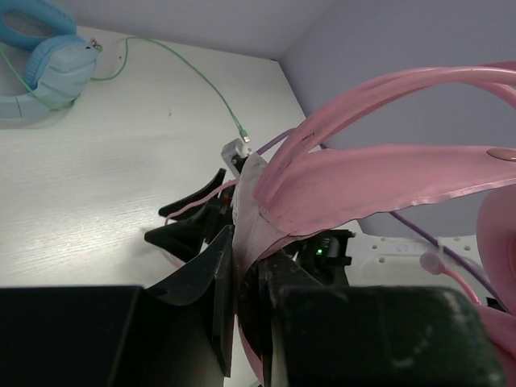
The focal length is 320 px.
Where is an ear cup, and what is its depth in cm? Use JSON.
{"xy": [38, 60], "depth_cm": 41.2}
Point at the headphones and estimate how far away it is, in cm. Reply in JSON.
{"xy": [36, 26], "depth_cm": 46.0}
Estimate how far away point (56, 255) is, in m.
0.41
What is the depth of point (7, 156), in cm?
41.6
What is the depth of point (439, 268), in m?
0.35
